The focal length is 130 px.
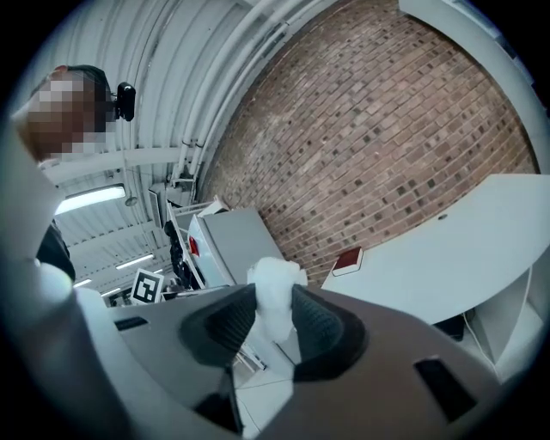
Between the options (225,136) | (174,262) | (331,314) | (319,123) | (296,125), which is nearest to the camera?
(331,314)

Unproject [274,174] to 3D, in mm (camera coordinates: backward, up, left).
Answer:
(-1060, 393, 21)

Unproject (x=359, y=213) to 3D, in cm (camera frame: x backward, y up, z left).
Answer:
(-73.2, 4.2, -51.8)

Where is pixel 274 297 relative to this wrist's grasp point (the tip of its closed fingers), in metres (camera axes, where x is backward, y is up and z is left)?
(0.001, -0.016, -0.005)

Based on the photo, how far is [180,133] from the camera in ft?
4.37

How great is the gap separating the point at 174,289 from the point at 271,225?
1.03 metres

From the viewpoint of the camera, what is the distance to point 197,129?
47.48 inches

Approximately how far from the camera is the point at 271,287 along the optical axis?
0.349 feet

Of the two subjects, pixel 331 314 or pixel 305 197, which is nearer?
pixel 331 314

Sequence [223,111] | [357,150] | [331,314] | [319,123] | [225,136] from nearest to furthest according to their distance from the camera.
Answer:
[331,314] < [357,150] < [319,123] < [223,111] < [225,136]

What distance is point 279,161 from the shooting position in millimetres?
1001

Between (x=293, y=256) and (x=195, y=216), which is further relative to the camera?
(x=293, y=256)

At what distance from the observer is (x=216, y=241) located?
811 millimetres

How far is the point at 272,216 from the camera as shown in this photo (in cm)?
118.0

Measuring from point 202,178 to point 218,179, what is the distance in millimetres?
589

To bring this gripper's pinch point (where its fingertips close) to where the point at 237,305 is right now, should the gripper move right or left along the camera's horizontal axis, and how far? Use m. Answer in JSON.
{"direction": "left", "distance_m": 0.022}

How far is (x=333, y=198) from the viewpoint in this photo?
2.678 ft

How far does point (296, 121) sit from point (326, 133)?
264mm

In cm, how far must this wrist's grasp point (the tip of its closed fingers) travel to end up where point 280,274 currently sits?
1.2

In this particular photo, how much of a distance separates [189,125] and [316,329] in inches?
67.59

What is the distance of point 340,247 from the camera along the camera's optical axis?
2.802 feet

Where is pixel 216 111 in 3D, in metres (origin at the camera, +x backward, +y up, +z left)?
(-1.035, 1.136, 0.634)

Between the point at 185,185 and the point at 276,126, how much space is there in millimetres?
1803

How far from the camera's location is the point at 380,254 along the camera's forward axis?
1.934 feet

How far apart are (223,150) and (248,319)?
70.06 inches

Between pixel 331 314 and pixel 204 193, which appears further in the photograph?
pixel 204 193

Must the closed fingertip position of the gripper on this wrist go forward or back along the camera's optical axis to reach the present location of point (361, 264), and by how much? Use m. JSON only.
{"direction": "forward", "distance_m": 0.527}
